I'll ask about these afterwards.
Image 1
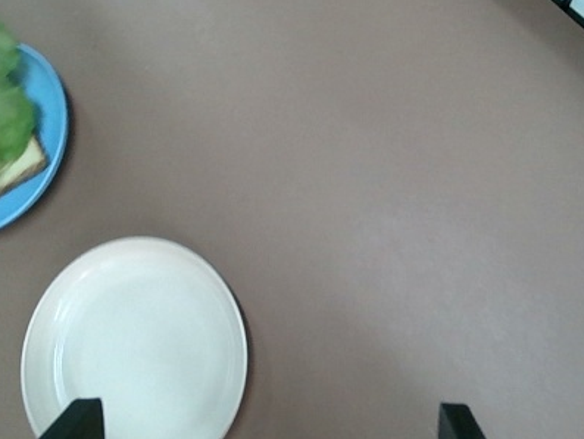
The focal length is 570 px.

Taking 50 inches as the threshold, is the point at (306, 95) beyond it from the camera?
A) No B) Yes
A)
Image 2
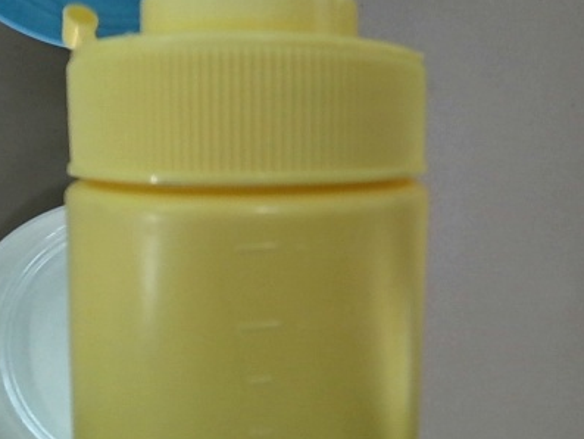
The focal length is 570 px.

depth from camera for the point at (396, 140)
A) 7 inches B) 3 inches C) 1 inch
B)
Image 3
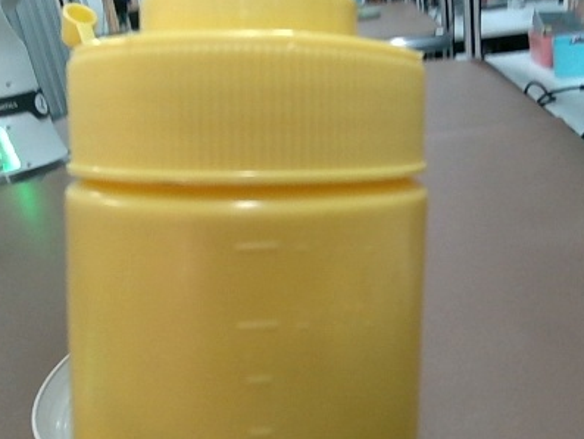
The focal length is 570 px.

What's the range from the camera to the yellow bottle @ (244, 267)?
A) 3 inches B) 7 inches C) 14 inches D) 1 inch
A)
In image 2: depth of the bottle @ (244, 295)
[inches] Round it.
3 inches.
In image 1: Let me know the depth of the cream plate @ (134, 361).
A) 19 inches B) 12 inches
A)
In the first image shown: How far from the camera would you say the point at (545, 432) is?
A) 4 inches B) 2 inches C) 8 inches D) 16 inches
D)
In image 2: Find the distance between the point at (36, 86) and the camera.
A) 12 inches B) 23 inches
A)
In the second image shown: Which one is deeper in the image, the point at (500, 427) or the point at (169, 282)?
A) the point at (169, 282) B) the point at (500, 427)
B)
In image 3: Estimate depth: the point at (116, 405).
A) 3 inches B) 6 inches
A)
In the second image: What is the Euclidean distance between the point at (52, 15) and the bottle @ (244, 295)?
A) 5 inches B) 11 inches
B)
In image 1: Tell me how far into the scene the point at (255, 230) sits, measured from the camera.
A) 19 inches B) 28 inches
A)
